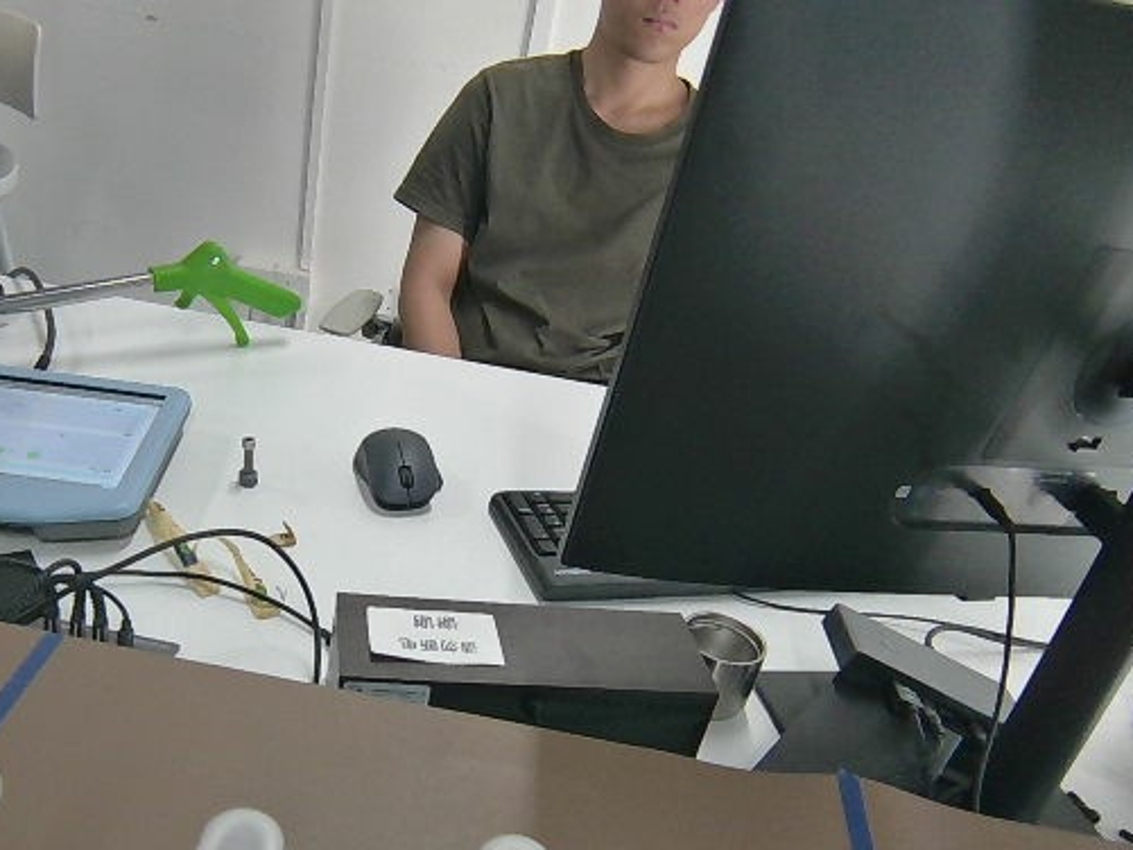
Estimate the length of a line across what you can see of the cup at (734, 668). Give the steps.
True size ~ 6.2 cm
Opposite edges: (721, 614), (743, 704)
Apparent size = sqrt((743 - 721)**2 + (704 - 614)**2) = 93 px
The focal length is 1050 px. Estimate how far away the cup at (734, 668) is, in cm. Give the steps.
Distance from the camera = focal length * true size / apparent size = 1050 * 6.2 / 93 = 70.0 cm
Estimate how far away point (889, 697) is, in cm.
67.3
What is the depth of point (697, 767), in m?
0.511
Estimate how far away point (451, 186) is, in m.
1.456
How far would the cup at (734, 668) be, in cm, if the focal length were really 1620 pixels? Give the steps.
Distance from the camera = focal length * true size / apparent size = 1620 * 6.2 / 93 = 108.0 cm
